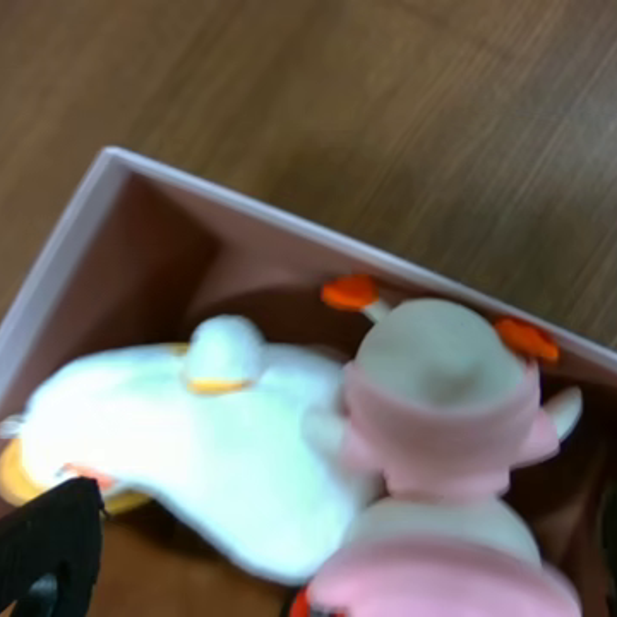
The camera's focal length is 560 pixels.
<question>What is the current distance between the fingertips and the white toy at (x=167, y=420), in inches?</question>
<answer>3.6</answer>
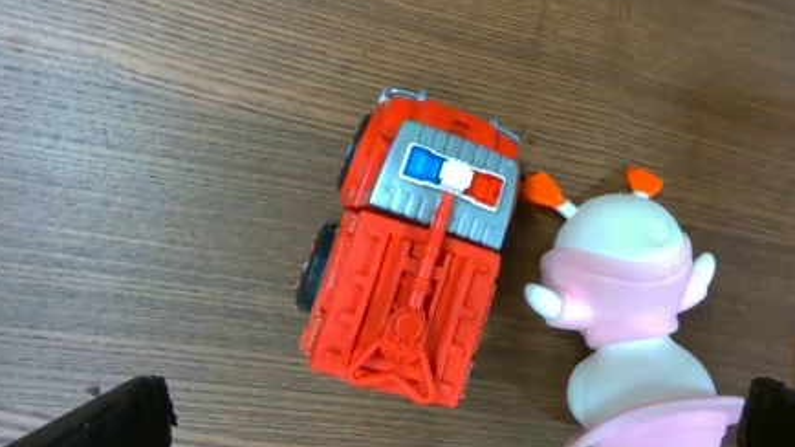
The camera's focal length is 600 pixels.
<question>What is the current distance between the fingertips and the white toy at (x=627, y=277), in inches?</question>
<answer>5.0</answer>
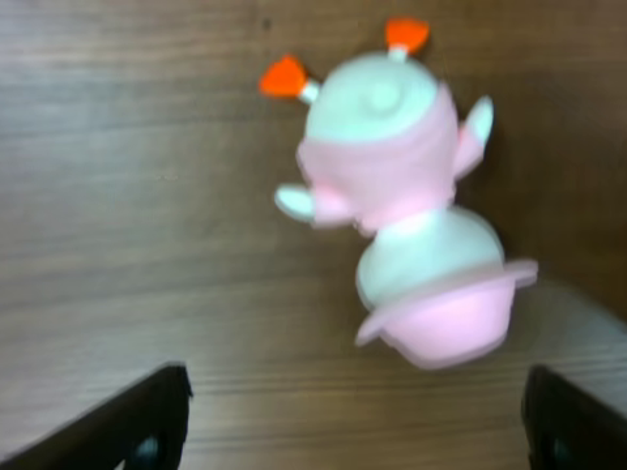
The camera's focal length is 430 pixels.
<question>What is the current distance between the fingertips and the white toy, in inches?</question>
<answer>2.6</answer>
